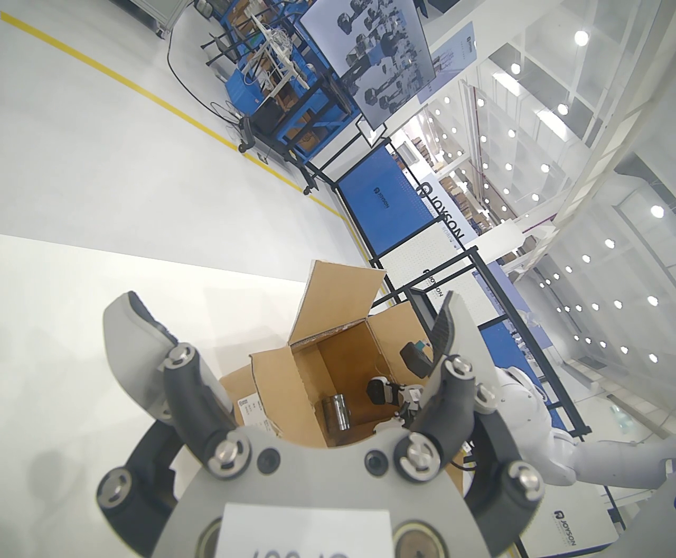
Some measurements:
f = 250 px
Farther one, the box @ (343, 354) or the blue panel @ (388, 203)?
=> the blue panel
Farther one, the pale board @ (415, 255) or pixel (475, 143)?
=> pixel (475, 143)
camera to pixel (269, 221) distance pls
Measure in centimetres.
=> 213.8 cm
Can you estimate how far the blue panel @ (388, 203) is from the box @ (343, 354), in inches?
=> 129.5 in
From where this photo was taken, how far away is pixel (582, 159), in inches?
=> 156.2 in
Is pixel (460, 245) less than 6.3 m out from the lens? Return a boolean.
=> true
